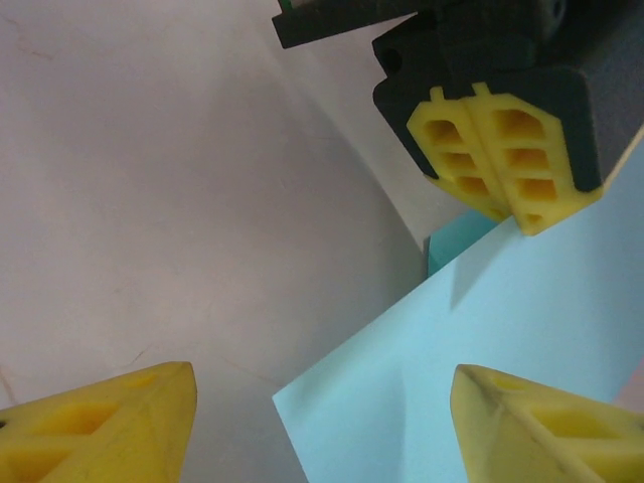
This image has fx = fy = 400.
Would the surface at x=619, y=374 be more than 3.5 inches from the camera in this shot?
Yes.

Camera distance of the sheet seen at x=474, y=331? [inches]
5.1 inches.

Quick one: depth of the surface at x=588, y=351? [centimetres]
15.7 centimetres.

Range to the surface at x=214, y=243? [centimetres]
13.6 centimetres.

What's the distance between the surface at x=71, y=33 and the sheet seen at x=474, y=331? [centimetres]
18.3 centimetres.

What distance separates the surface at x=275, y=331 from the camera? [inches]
5.2 inches.

